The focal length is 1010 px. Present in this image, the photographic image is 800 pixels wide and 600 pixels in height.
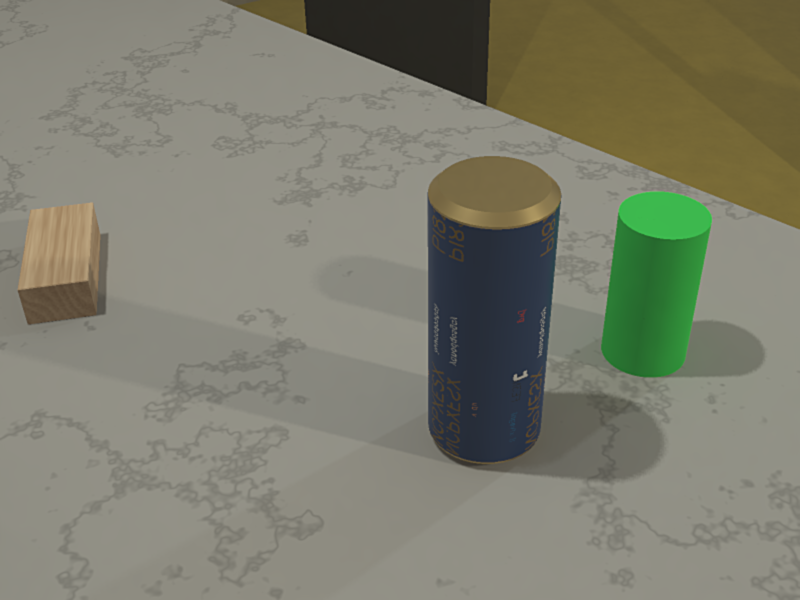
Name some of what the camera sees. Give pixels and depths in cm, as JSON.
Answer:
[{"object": "cylinder", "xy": [654, 282], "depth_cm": 47.3}, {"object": "can", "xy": [489, 305], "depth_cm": 40.2}]

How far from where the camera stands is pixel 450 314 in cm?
41.3

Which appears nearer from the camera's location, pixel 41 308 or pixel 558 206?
pixel 558 206

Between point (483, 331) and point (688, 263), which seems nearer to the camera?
point (483, 331)

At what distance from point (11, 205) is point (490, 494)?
0.389m

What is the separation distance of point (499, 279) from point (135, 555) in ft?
0.625

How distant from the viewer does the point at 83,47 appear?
868 millimetres

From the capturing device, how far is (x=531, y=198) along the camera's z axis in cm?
38.9

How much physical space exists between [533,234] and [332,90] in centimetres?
43.8

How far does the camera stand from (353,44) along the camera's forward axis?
2.640 meters

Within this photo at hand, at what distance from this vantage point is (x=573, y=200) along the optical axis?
25.49 inches

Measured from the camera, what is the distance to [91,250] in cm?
57.3

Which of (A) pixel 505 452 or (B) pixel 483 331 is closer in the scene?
(B) pixel 483 331

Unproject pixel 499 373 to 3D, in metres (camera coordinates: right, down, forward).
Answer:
(0.042, 0.031, 0.423)

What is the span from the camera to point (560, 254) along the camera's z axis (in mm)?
598

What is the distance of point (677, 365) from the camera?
1.668 feet

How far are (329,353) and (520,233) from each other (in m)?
0.174

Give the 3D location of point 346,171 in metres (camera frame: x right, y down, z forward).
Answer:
(-0.036, -0.087, 0.683)
